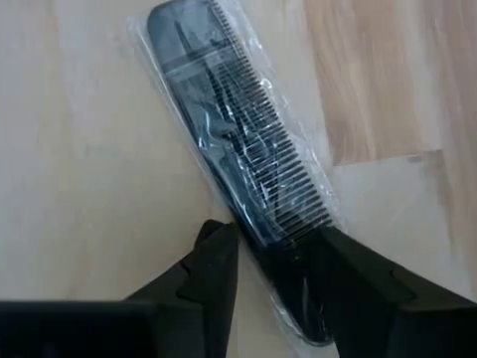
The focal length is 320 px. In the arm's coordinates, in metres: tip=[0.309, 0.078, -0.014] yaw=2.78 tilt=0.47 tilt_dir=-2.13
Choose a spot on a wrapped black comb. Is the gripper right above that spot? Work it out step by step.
Wrapped black comb: pixel (245, 163)
Going straight down, the gripper lands at: (276, 235)
Offset right in the image ≈ -0.010 m
Offset up in the image ≈ 0.025 m
Image right, in the arm's axes = (cos(yaw), sin(yaw)) = (cos(2.78), sin(2.78)) = (-0.935, 0.354)
Image up, in the arm's axes = (-sin(yaw), cos(yaw)) = (-0.354, -0.935)
Move = offset right · image right + offset up · image up = -0.010 · (-0.935, 0.354) + 0.025 · (-0.354, -0.935) = (0.001, -0.027) m
New position = tip + move = (0.309, 0.078) + (0.001, -0.027) = (0.310, 0.051) m
Length of the move = √(0.001² + (-0.027)²) = 0.027 m
Lined up (within 0.02 m)? 0.027 ≥ 0.02, so no
